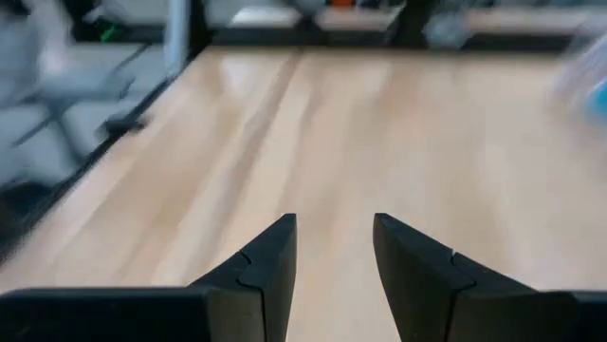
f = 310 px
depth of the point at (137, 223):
290 millimeters
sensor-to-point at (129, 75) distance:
519 millimeters
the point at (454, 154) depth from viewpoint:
335 millimeters
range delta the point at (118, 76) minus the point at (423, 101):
105 millimeters
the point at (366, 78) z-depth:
464 millimeters
